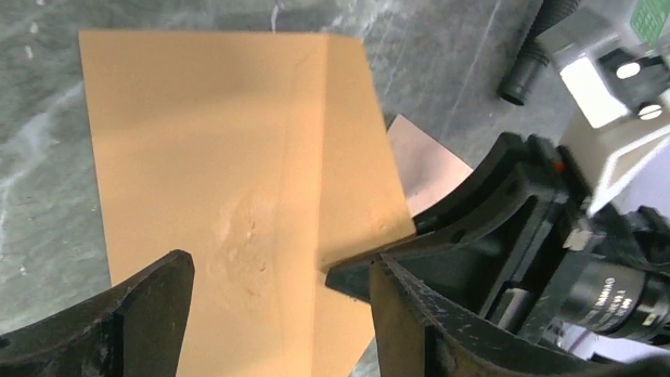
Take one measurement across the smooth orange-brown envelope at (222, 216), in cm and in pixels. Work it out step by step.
Real size: about 15.0 cm
Edges: (105, 232), (401, 192)
Apparent size = sqrt((401 - 105)^2 + (232 - 192)^2) = 299 px
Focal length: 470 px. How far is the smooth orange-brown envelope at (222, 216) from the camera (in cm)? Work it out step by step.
Depth = focal length * real size / apparent size = 470 * 15.0 / 299 = 23.6 cm
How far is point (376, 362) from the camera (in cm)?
39.4
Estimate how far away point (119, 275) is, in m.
0.23
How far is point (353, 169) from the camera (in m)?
0.25
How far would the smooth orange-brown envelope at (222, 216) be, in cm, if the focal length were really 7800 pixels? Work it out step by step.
Depth = focal length * real size / apparent size = 7800 * 15.0 / 299 = 391.3 cm
